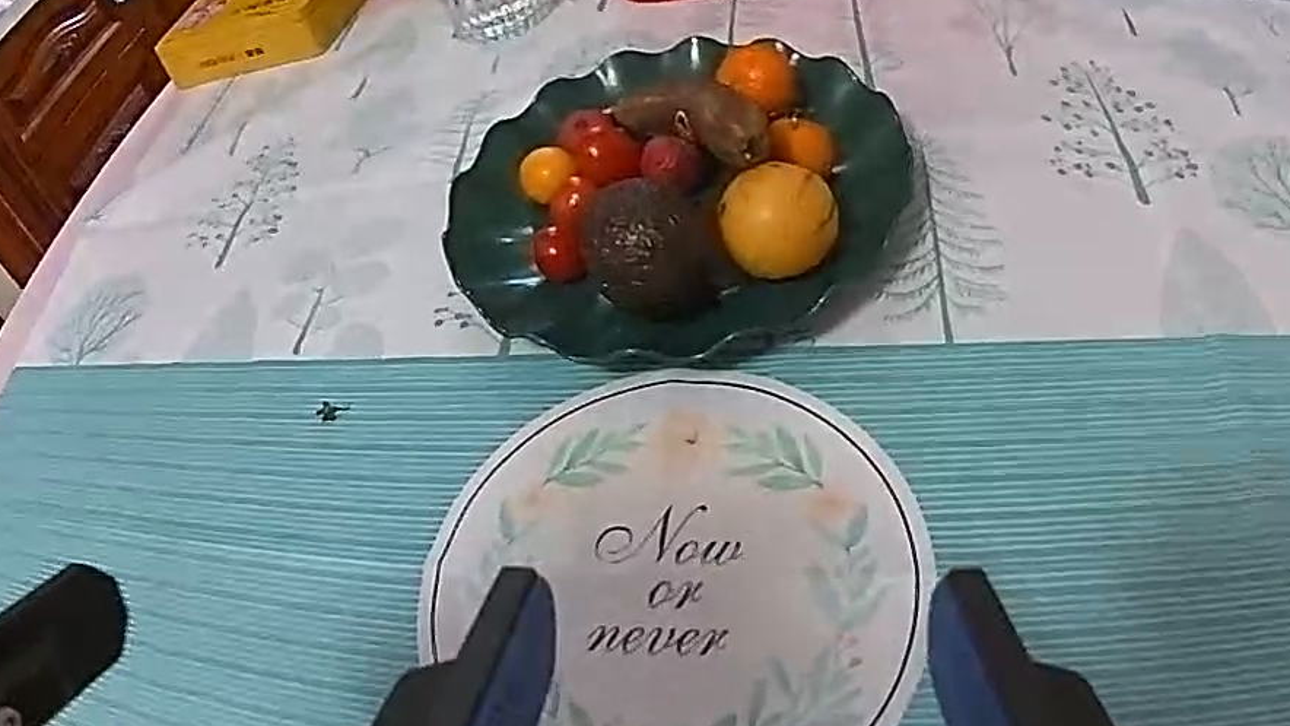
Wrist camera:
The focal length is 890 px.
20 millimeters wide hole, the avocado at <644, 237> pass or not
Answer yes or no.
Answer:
no
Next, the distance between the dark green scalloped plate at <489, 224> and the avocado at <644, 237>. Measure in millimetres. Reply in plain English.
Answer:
The distance from the dark green scalloped plate at <489, 224> to the avocado at <644, 237> is 122 millimeters.
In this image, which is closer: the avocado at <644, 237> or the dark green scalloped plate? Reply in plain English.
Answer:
Comparing the avocado at <644, 237> and the dark green scalloped plate, the smaller distance from the camera belongs to the avocado.
